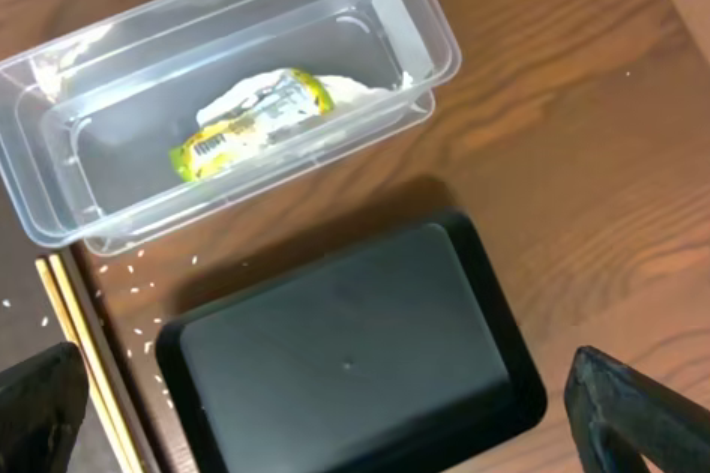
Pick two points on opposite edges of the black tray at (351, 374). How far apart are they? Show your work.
True size ≈ 27.5 cm
Opposite edges: (188, 440), (511, 315)
Apparent size = √((511 - 188)² + (440 - 315)²) = 346 px
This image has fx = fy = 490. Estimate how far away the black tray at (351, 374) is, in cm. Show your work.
Depth = focal length · true size / apparent size = 490 · 27.5 / 346 = 38.9 cm
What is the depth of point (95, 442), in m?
0.389
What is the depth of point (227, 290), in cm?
41.2
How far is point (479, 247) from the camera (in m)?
0.394
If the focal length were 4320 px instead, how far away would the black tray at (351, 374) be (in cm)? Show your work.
Depth = focal length · true size / apparent size = 4320 · 27.5 / 346 = 343.4 cm
